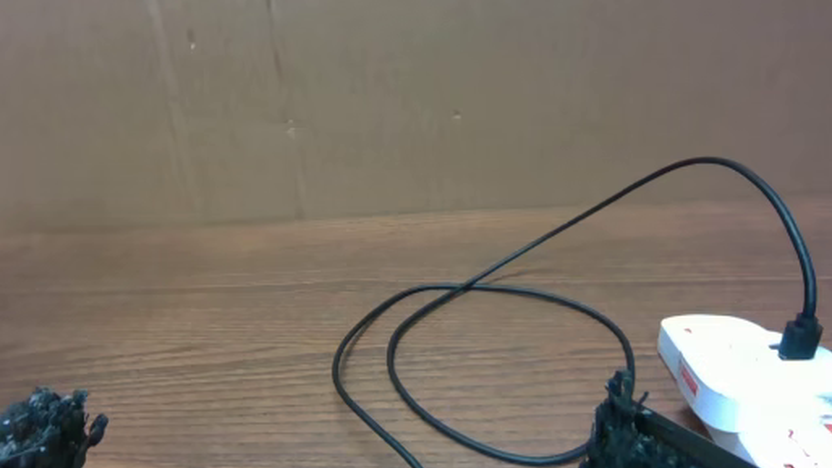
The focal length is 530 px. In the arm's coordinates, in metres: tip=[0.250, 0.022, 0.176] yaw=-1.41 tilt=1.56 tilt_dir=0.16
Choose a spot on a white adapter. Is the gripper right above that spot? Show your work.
White adapter: pixel (769, 402)
Spot straight below the gripper: below the image
Gap right in the image ≈ 0.200 m
Gap up in the image ≈ 0.131 m
Image right, in the arm's axes = (cos(yaw), sin(yaw)) = (cos(-1.41), sin(-1.41)) = (0.160, -0.987)
Image up, in the arm's axes = (-sin(yaw), cos(yaw)) = (0.987, 0.160)
Move = gap right × image right + gap up × image up = 0.200 × (0.160, -0.987) + 0.131 × (0.987, 0.160) = (0.161, -0.176) m
New position = tip + move = (0.250, 0.022) + (0.161, -0.176) = (0.411, -0.154) m
Distance to move = √(0.161² + (-0.176)²) = 0.239 m
Lined up (within 0.02 m)? 0.239 ≥ 0.02, so no
